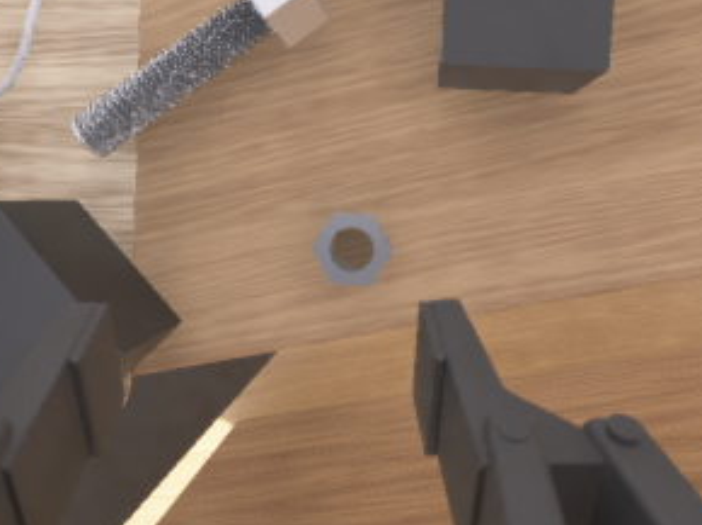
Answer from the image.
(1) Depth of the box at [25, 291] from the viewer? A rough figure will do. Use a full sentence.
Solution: The depth of the box at [25, 291] is 20 cm.
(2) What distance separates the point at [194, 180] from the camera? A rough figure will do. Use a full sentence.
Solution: Relative to the camera, the point at [194, 180] sits at a depth of 24 cm.
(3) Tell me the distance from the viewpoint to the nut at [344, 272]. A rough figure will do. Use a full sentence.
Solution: The nut at [344, 272] lies at roughly 23 cm from the camera.
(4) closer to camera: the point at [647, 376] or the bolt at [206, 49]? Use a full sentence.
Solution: Comparing the point at [647, 376] and the bolt at [206, 49], the smaller distance from the camera belongs to the bolt at [206, 49].
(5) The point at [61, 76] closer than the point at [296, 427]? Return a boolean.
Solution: true
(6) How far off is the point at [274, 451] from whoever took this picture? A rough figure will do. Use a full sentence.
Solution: Looking through the camera, the point at [274, 451] is about 105 cm away.
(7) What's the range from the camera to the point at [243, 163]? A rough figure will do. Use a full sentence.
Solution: Measured from the camera, the point at [243, 163] is 24 cm away.
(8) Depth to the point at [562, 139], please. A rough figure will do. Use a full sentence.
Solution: Along the camera's viewing axis, the point at [562, 139] is 23 cm out.
